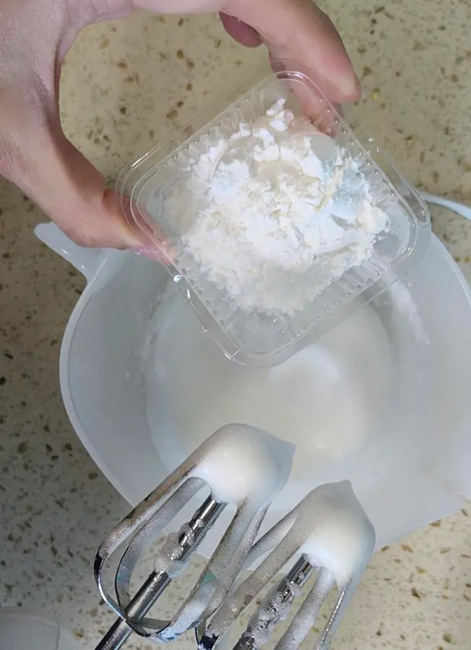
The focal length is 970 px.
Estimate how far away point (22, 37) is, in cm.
34.3
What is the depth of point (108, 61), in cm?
42.7
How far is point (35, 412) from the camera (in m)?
0.427
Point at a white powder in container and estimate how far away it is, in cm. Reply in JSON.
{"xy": [272, 214], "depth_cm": 35.4}
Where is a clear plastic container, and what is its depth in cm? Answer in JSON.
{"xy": [214, 297], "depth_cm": 37.7}
